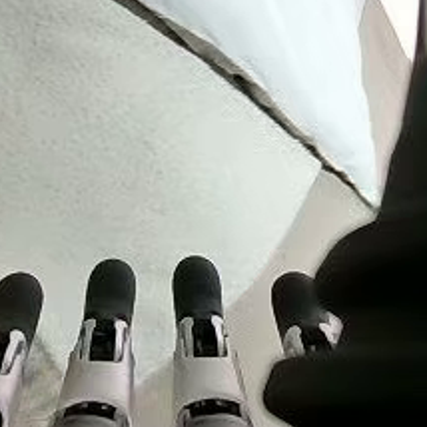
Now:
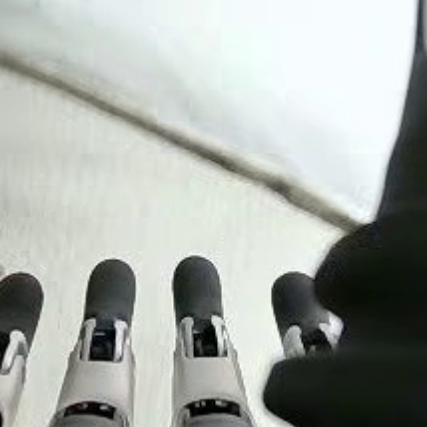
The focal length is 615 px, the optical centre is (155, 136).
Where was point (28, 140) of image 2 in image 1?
[70, 11]
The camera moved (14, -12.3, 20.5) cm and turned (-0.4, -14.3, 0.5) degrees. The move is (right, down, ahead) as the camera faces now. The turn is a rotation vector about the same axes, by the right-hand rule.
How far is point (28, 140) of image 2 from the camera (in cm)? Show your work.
Match in image 1: (70, 11)
Lens distortion: small
Corrected for the turn = (70, 11) rotated by (0.4, 14.3, -0.5) degrees = (223, 7)
Shift in x = 223 - 28 = 195 px
Pixels from centre = 223 - 155 = 68 px
Depth = (focal length * move right - pixels from centre * move ahead) / shift = (615 * 14 - 68 * 20.5) / 195 = (8610 - 1394) / 195 = 7216 / 195 = 37.0 cm
